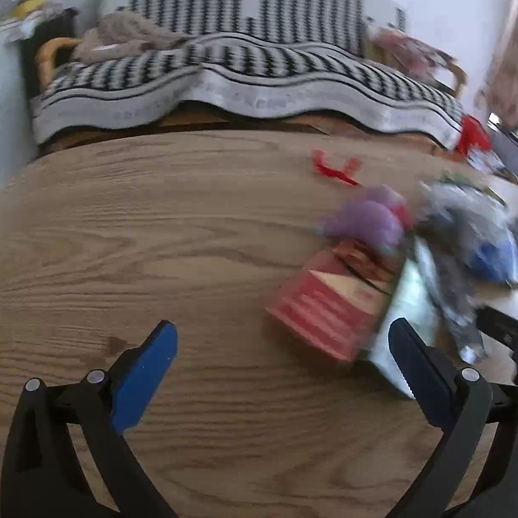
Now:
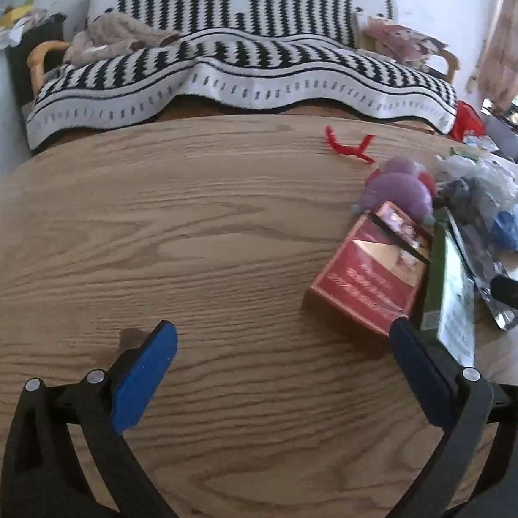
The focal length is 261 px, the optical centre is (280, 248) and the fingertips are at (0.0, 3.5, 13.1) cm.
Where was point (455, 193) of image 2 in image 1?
[438, 222]
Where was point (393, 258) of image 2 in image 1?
[350, 287]
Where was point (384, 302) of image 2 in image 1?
[338, 327]
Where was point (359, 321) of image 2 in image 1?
[312, 343]
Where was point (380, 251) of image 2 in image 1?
[337, 279]
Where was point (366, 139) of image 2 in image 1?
[352, 163]
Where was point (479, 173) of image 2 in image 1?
[463, 202]
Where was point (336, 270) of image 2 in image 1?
[291, 295]
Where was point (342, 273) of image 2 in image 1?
[297, 298]
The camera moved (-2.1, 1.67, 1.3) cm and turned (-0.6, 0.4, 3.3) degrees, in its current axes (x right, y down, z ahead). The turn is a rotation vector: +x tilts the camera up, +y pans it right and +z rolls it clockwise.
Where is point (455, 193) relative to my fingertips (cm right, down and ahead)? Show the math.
Match in image 1: (438, 222)
Lens distortion: too large to triangulate
Depth by eye ≈ 19.3 cm
Right of the camera ≈ 15.9 cm
Down from the camera ≈ -5.0 cm
Offset = (right, down, depth) - fingertips = (15.9, -5.0, 19.3) - (0.0, 3.5, 13.1) = (15.9, -8.5, 6.2) cm
Between the fingers? no
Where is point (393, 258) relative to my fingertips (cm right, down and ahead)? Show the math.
Match in image 1: (350, 287)
Lens distortion: too large to triangulate
Depth by eye ≈ 14.5 cm
Right of the camera ≈ 6.8 cm
Down from the camera ≈ 0.6 cm
Offset = (right, down, depth) - fingertips = (6.8, 0.6, 14.5) - (0.0, 3.5, 13.1) = (6.8, -2.9, 1.4) cm
Between the fingers? no
